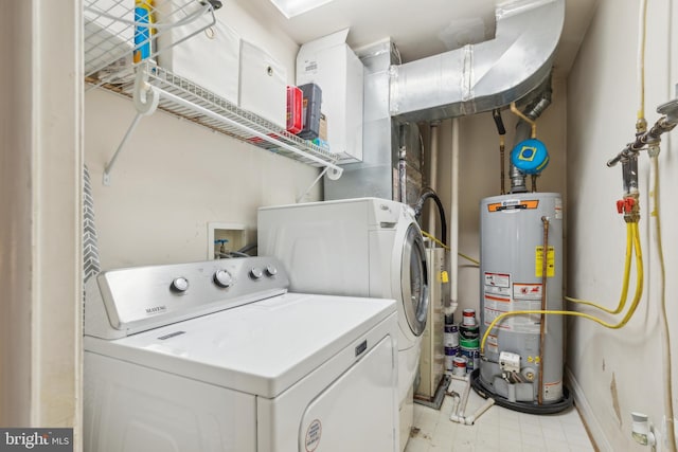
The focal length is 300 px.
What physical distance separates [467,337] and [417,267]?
1234 mm

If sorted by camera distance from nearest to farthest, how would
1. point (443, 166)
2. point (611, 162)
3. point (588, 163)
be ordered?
point (611, 162) < point (588, 163) < point (443, 166)

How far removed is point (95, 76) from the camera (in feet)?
3.59

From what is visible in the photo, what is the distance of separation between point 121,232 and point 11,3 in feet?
3.43

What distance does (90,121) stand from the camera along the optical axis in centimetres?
112

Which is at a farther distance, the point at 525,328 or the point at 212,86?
the point at 525,328

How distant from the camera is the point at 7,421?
0.33 m

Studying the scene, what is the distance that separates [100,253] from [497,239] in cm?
242

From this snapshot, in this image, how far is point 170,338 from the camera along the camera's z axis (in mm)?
817

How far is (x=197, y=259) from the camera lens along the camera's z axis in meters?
1.48

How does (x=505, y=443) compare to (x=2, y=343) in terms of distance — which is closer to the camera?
(x=2, y=343)

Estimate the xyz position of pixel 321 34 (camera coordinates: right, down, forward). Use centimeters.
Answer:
(-13, -142, 223)

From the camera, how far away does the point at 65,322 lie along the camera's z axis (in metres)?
0.37

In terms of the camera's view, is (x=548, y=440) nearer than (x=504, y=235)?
Yes

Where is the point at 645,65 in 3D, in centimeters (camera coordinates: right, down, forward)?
(128, -67, 126)

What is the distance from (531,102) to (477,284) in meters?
1.69

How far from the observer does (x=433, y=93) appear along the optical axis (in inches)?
85.0

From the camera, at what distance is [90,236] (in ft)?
3.21

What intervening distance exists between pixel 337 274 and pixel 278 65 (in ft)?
3.59

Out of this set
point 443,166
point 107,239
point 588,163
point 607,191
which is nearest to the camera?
point 107,239

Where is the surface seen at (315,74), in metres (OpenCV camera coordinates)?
(-0.18, -1.14, 2.25)

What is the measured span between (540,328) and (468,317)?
59cm

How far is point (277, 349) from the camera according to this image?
718 millimetres
